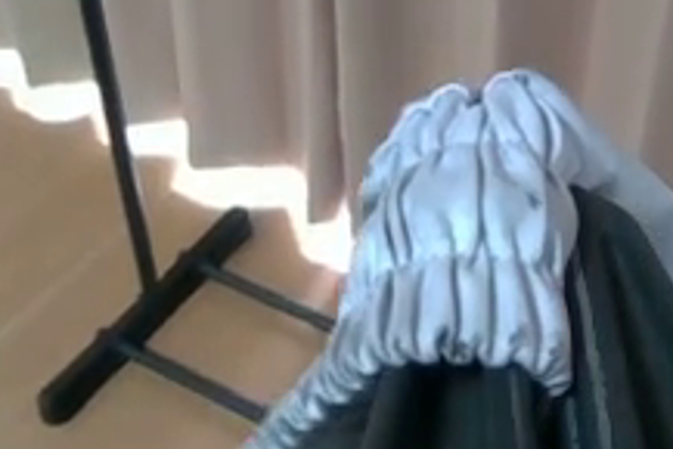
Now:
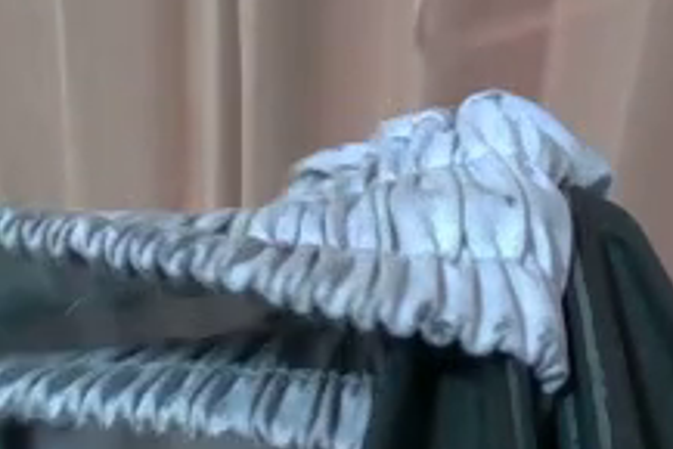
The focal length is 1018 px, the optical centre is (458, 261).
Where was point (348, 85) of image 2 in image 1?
out of view
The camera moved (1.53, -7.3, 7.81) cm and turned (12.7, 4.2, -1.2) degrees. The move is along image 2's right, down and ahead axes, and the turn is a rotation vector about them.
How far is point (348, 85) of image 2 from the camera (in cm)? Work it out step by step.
In image 1: out of view, so can't triangulate
Depth by eye ≈ 90.5 cm
